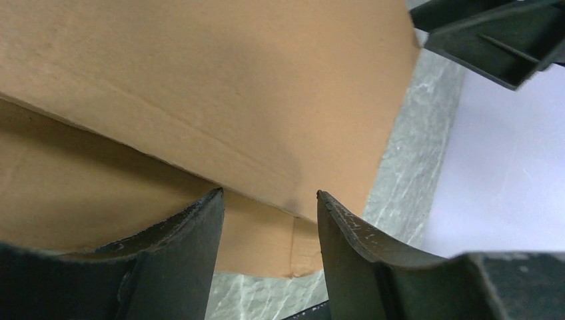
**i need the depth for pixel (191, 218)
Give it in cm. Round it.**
Pixel (191, 218) appears at a camera distance of 10 cm.

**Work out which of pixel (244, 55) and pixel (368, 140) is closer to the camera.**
Between pixel (244, 55) and pixel (368, 140), the one more in the foreground is pixel (244, 55).

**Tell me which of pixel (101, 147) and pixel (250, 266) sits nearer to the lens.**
Of pixel (101, 147) and pixel (250, 266), the lower depth value goes to pixel (101, 147).

